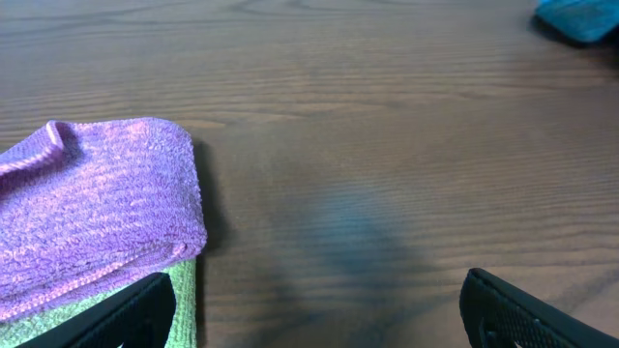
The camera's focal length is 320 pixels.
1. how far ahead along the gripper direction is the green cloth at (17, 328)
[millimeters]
39
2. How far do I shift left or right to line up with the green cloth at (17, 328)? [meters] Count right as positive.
-0.151
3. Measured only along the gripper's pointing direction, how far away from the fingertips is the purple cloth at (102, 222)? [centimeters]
6.5
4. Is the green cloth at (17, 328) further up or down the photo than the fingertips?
down
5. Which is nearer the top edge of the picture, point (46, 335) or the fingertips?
the fingertips
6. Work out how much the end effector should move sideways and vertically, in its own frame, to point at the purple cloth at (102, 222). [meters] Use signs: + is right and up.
-0.110, -0.023
